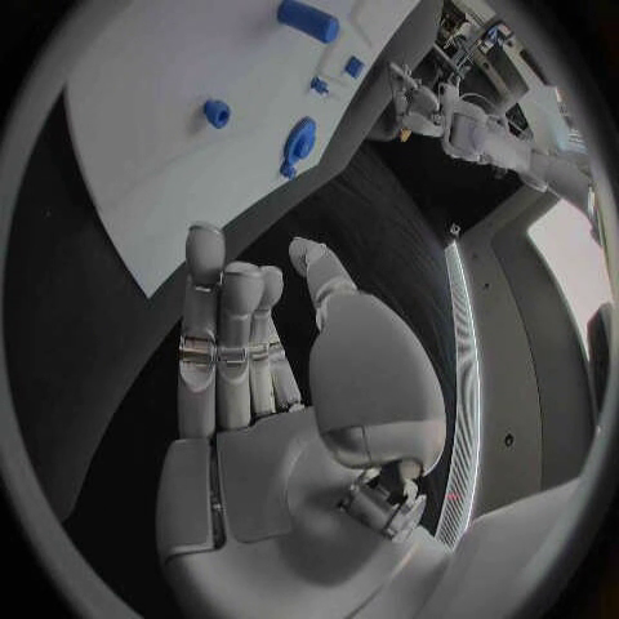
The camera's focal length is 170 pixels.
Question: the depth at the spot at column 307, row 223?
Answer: 88.1 cm.

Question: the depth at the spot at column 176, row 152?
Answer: 7.7 cm.

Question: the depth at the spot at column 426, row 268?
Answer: 145.9 cm.

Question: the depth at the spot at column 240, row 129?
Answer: 11.4 cm.

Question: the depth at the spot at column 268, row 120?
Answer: 13.3 cm.

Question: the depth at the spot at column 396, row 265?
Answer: 116.7 cm.

